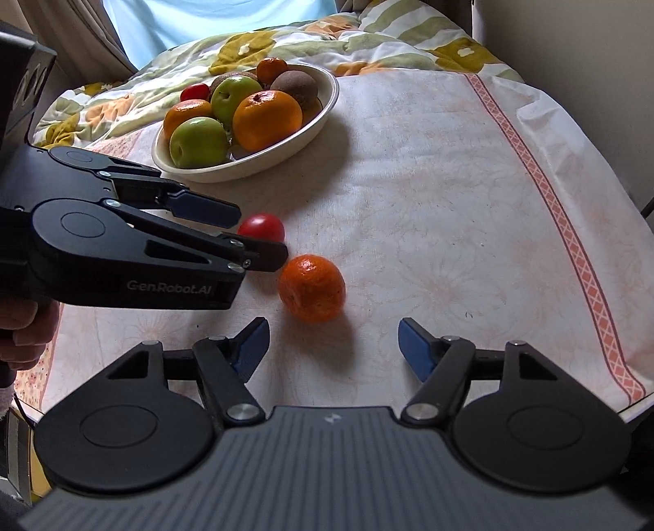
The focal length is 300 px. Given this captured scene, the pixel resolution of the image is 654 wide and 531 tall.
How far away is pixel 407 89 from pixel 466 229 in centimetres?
20.3

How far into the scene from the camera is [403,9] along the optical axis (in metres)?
0.792

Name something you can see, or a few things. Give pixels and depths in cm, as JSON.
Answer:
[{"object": "mandarin", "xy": [311, 286], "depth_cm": 15.9}]

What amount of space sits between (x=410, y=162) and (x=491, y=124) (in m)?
0.111

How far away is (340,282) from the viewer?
16.4 centimetres

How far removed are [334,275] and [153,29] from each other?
1.791 meters

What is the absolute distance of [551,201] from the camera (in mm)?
201

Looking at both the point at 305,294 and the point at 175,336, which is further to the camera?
the point at 175,336

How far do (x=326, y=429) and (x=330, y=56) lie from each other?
870mm

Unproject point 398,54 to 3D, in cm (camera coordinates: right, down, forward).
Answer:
(17.8, -52.1, 66.2)

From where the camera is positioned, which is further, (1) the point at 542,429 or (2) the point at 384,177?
(2) the point at 384,177

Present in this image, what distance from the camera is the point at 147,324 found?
0.195m

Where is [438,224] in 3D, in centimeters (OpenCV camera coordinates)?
(7.6, -2.0, 20.6)

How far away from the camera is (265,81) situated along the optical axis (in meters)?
0.302

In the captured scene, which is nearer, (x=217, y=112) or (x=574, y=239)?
(x=574, y=239)

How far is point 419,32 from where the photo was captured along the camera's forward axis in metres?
0.783

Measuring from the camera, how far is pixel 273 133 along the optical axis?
0.234m

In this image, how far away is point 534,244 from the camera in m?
0.185
